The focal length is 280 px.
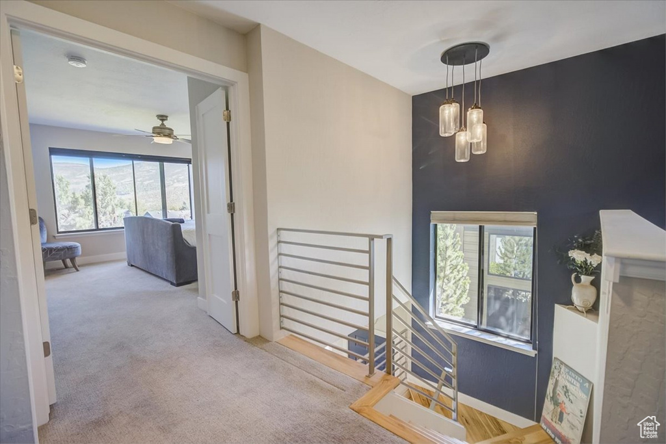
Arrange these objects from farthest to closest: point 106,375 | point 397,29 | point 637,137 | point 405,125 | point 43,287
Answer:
point 405,125 → point 637,137 → point 397,29 → point 106,375 → point 43,287

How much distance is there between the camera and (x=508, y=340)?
3396 mm

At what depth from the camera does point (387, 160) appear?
339 cm

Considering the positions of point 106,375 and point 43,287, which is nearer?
point 43,287

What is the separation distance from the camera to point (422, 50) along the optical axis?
8.24 feet

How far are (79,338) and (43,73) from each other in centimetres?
258

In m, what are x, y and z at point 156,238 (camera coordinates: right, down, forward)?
(-2.53, 0.24, 4.00)

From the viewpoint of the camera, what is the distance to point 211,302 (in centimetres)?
270

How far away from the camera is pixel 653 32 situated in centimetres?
237

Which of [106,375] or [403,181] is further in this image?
[403,181]

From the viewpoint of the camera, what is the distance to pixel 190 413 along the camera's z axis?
1493 millimetres

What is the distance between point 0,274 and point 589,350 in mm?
3998

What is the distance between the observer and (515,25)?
2.16 metres

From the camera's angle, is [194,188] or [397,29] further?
[194,188]

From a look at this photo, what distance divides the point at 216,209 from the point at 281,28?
1.54m

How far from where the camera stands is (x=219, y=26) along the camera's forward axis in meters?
2.05

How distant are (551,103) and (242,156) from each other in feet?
10.4

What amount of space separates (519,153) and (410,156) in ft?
4.13

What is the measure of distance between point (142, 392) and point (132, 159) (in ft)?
18.2

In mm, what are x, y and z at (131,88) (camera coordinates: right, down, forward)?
(-2328, -1537, 3221)

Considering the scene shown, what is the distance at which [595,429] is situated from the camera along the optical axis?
90 cm

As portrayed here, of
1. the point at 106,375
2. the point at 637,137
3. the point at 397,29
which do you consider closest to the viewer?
the point at 106,375

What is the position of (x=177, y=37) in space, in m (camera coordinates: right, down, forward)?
(-1.03, -1.22, 1.85)
